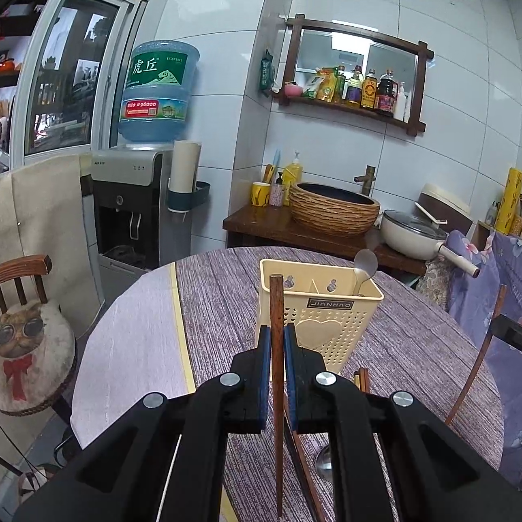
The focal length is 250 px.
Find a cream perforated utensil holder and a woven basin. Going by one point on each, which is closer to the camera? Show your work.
Cream perforated utensil holder: pixel (325, 319), depth ≈ 27.3 cm
Woven basin: pixel (333, 208), depth ≈ 83.6 cm
Depths: 27.3 < 83.6
Answer: cream perforated utensil holder
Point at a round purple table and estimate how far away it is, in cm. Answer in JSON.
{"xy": [219, 303], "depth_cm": 45.4}
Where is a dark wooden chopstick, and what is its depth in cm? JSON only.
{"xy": [276, 307], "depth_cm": 11.9}
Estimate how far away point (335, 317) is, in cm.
27.3
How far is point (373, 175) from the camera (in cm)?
106.1
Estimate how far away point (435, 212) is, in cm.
92.3
